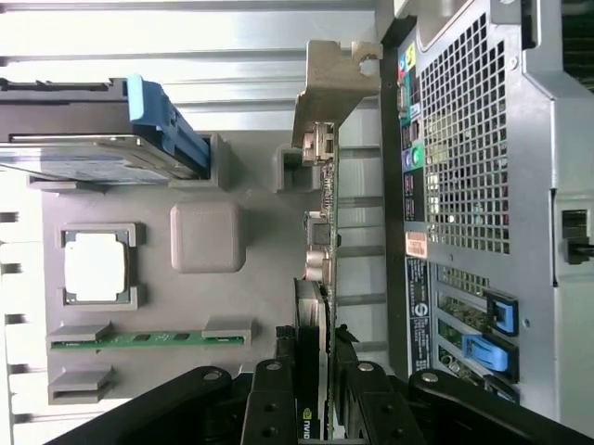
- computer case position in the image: (x=464, y=139)
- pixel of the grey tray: (x=250, y=167)
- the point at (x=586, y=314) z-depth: 131 mm
